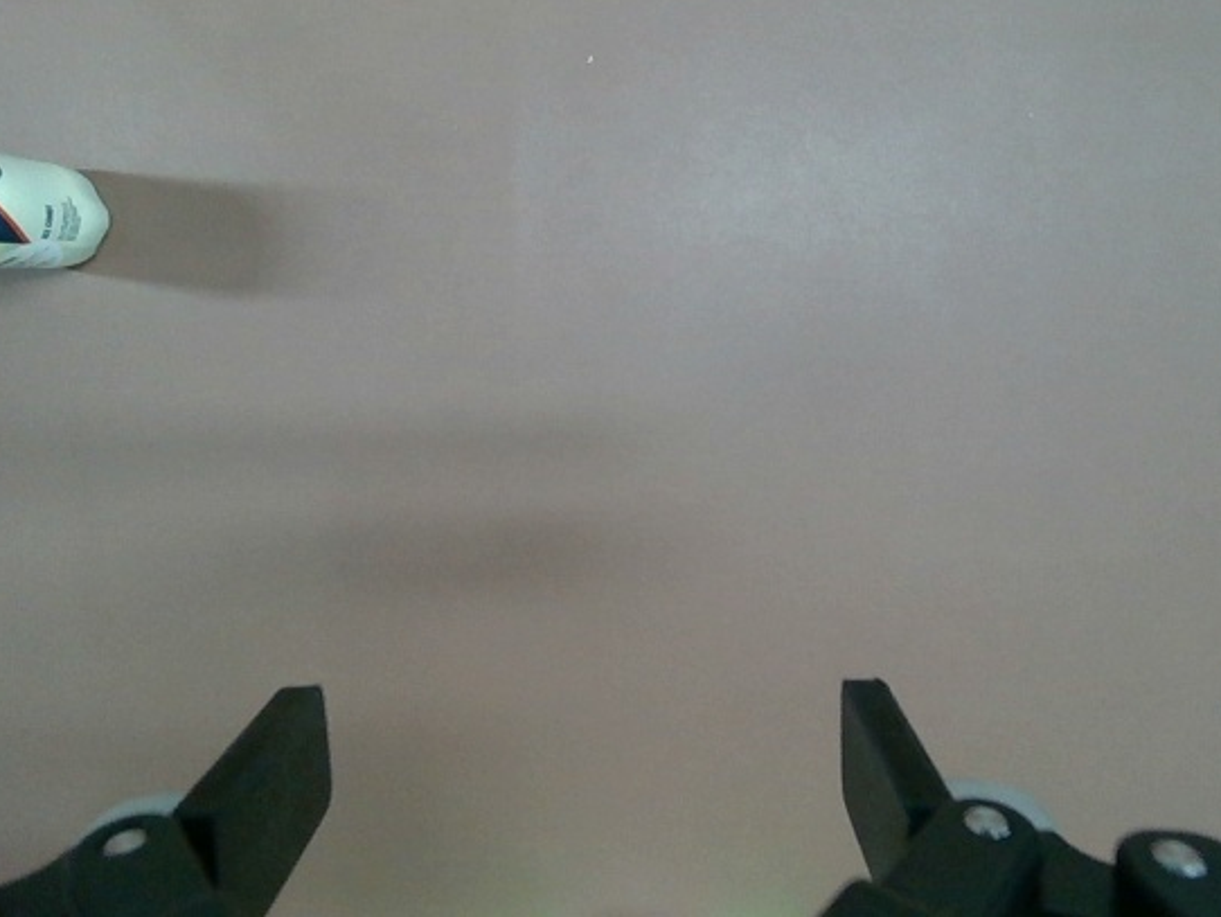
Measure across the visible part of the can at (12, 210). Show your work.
True size ~ 7.0 cm
Edge pixels: (11, 266), (14, 155)
Apparent size = sqrt((14 - 11)**2 + (266 - 155)**2) = 111 px
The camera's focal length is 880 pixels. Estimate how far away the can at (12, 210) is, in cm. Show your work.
Distance = focal length * true size / apparent size = 880 * 7.0 / 111 = 55.5 cm
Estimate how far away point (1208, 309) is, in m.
0.630
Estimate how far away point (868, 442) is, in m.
0.645
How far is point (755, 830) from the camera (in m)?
0.680
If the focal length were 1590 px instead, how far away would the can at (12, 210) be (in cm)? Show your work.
Distance = focal length * true size / apparent size = 1590 * 7.0 / 111 = 100.3 cm
